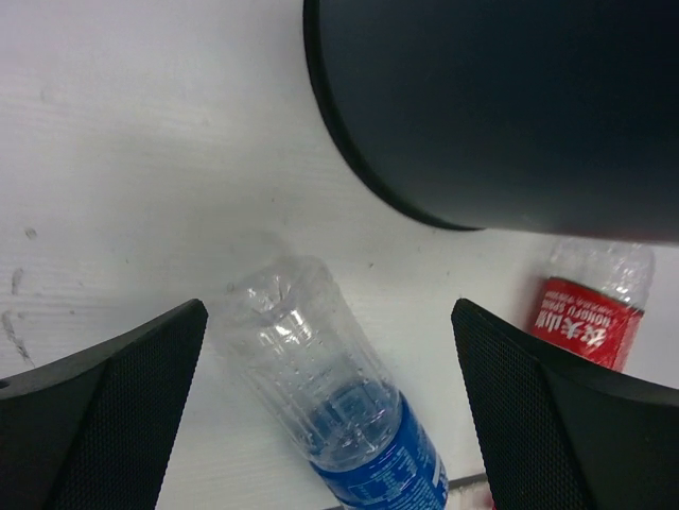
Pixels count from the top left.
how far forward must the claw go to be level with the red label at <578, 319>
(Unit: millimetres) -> 75 millimeters
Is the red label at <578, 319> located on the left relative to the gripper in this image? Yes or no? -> no
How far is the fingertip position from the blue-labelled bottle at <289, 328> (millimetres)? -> 98 millimeters
